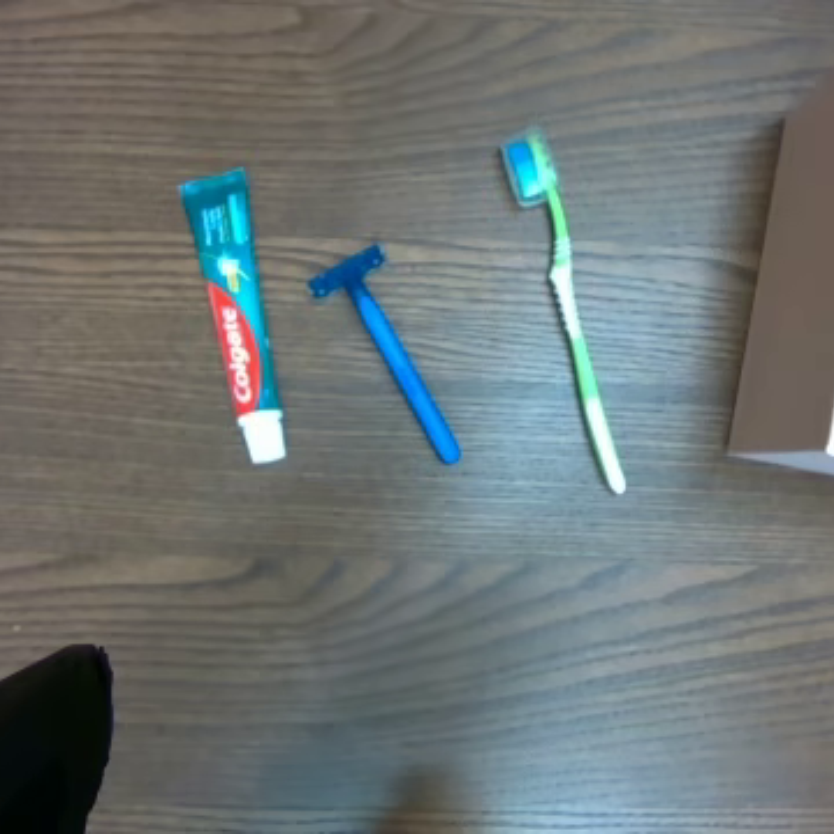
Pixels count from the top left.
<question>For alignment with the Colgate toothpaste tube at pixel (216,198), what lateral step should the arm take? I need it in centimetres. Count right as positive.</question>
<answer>-13.2</answer>
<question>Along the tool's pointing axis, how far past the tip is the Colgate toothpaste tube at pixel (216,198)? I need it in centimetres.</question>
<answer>31.1</answer>
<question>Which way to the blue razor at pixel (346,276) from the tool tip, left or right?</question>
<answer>left</answer>
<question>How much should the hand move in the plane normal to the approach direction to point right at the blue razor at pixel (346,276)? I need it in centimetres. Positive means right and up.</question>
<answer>(-6.7, -2.8)</answer>
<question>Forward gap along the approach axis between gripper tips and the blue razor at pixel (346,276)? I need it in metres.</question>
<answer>0.292</answer>
